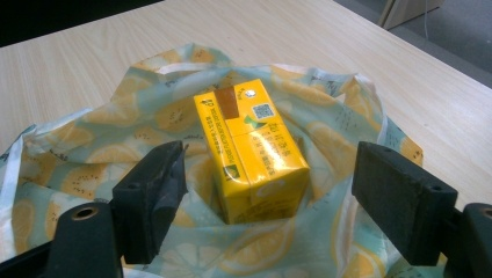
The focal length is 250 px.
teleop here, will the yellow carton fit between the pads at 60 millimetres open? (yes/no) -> Yes.
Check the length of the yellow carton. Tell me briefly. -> I make the yellow carton about 80 millimetres.
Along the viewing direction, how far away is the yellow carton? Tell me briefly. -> Around 121 millimetres.
